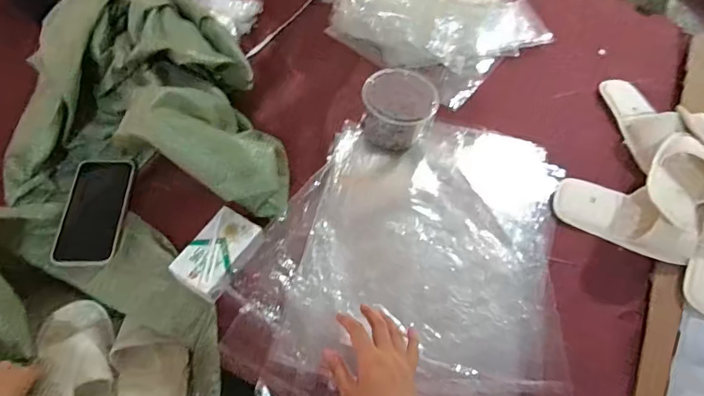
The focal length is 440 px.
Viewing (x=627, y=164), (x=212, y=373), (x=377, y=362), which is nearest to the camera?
(x=377, y=362)

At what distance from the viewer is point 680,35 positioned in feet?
2.847

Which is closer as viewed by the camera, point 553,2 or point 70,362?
point 70,362

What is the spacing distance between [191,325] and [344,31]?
538 millimetres

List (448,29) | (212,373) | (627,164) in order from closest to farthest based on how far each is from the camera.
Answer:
(212,373)
(627,164)
(448,29)

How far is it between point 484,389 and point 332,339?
18.9cm

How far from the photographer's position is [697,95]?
788mm

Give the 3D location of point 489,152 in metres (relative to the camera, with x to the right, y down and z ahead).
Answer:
(0.215, -0.072, 0.693)

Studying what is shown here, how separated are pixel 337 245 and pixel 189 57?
319 millimetres

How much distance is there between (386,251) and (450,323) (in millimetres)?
124

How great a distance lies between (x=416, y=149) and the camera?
0.696 metres

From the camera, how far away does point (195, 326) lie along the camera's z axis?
54.7 cm

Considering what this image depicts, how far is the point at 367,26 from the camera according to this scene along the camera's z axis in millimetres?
761

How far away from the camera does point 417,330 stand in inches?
21.79

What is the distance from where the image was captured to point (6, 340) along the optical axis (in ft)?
1.776

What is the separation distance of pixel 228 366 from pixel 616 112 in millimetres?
711

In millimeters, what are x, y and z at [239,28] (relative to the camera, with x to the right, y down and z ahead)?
(-196, -296, 776)

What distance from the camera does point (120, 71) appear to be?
60.9 centimetres

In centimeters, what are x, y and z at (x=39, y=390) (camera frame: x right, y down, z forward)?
(-38.0, 23.5, 54.0)

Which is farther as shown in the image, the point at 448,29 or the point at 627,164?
the point at 448,29

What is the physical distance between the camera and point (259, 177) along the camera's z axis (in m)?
0.567

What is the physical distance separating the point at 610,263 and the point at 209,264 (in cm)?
53.6
